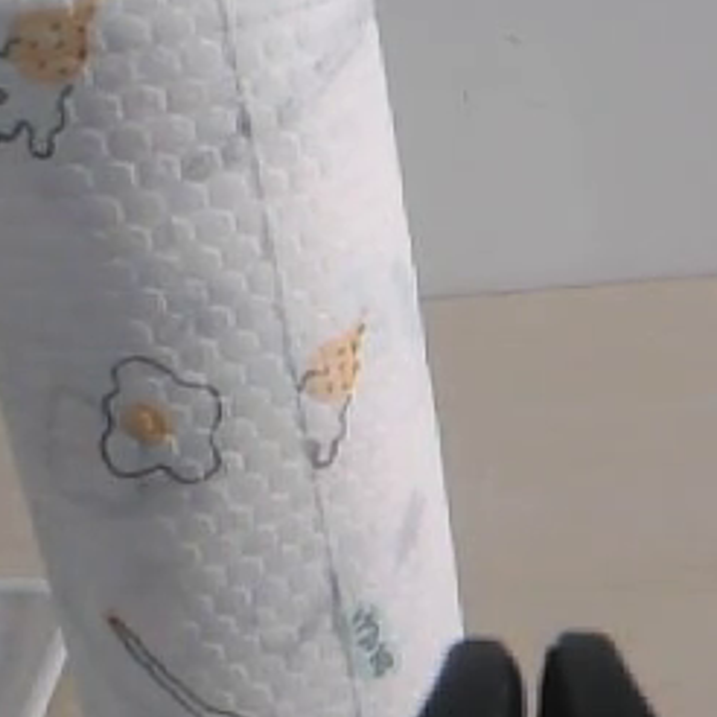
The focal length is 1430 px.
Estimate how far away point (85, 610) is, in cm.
27.1
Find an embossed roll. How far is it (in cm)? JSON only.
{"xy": [153, 97], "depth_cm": 22.2}
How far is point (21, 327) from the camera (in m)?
0.245
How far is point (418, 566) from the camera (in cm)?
28.5
